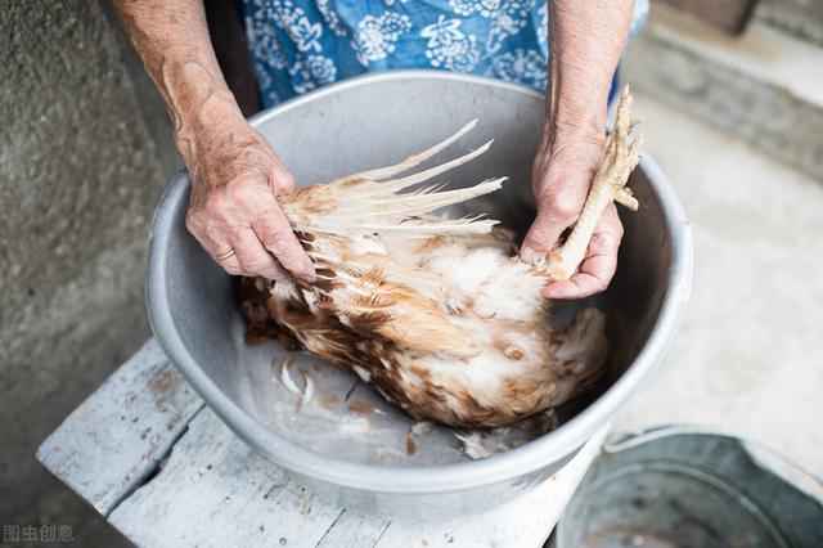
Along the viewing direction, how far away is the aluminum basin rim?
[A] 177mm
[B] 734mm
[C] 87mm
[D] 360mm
B
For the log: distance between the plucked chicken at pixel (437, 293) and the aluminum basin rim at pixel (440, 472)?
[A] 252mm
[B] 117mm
A
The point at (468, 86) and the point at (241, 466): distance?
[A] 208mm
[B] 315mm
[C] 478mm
C
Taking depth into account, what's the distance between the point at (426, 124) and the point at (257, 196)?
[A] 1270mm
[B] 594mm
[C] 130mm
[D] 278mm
D
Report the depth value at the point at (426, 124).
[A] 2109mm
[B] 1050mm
B
